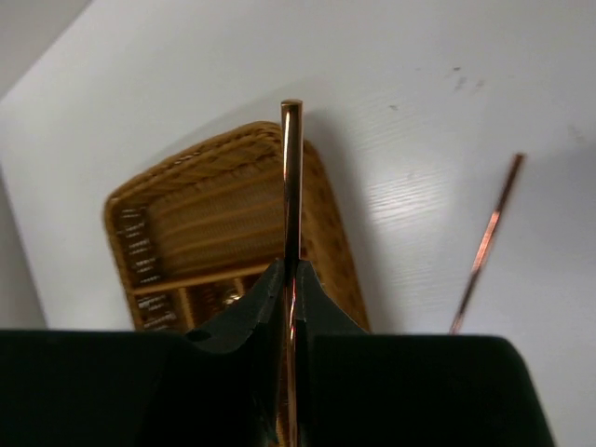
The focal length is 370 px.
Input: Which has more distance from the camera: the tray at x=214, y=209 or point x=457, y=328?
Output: The tray at x=214, y=209 sits farther back.
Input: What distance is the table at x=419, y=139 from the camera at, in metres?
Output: 0.308 metres from the camera.
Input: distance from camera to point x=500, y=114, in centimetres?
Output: Its depth is about 27.6 centimetres.
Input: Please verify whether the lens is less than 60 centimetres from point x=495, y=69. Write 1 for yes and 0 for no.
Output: 1
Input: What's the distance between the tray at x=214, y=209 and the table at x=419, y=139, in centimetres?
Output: 23.9 centimetres or so.
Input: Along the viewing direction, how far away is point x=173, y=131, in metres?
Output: Its depth is about 0.448 metres.
